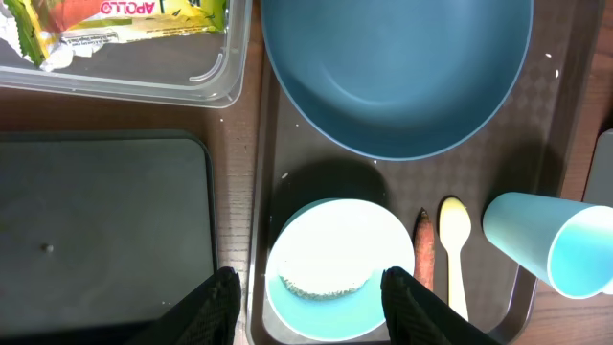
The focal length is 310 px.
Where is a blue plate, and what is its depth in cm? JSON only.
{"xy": [397, 68], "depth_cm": 26.7}
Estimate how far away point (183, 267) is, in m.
0.26
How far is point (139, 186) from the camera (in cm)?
24.5
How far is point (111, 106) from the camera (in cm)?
23.4
